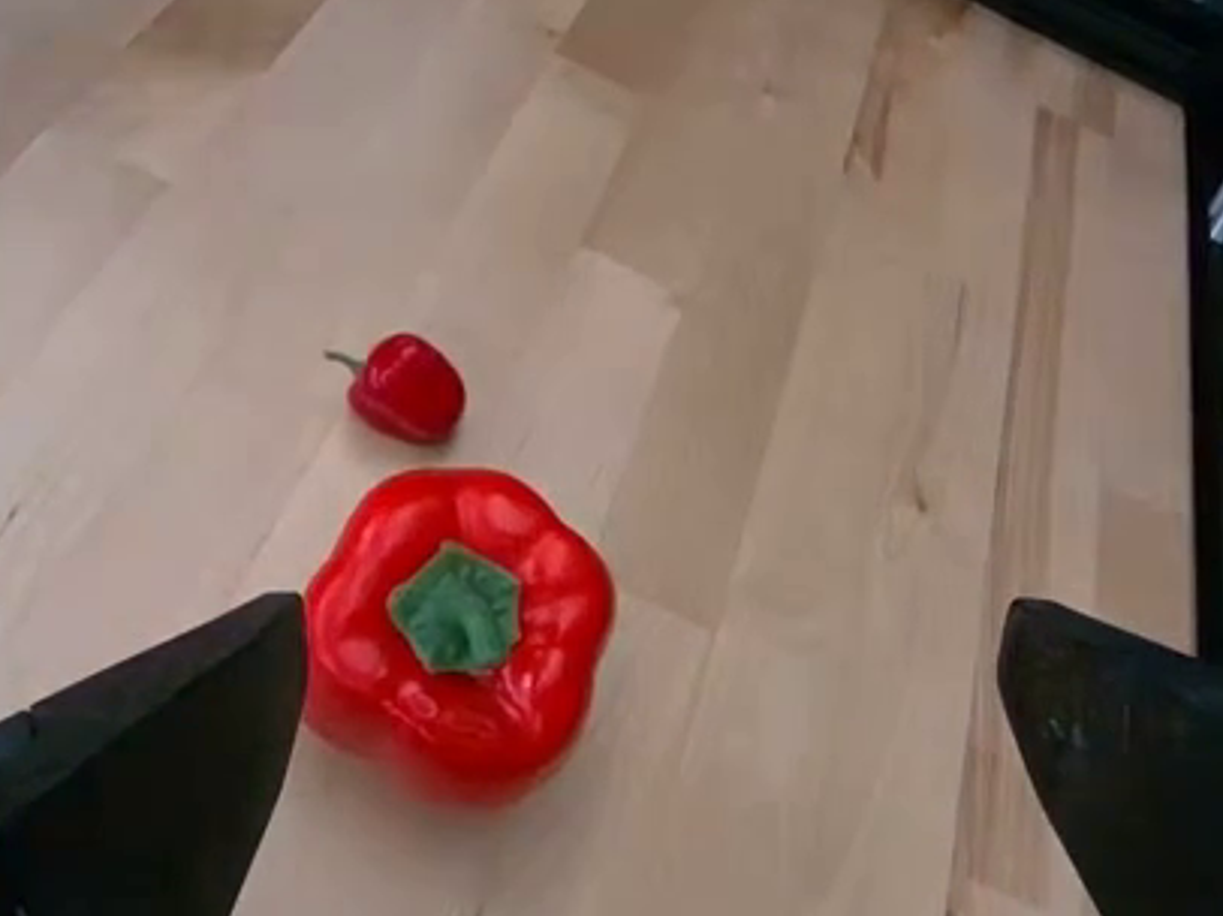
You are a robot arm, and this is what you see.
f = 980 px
Along the camera's viewing axis, the red pepper seen at (x=459, y=592) is 21.7 cm out.
Width-wise, the red pepper seen at (x=459, y=592) comes in at 6.7 cm.
